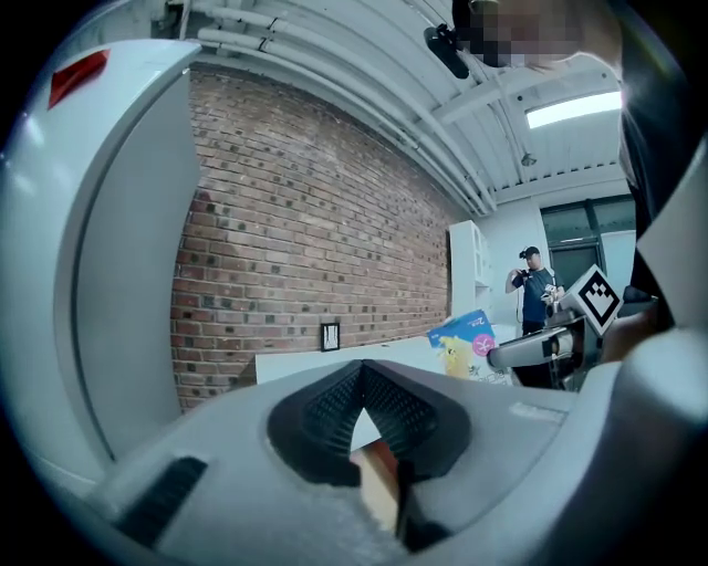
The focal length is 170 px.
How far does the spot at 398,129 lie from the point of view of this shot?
46.7 in
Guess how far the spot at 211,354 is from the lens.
21.5 in
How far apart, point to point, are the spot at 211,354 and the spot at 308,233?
29.2 in
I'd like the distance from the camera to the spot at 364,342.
40.4 in
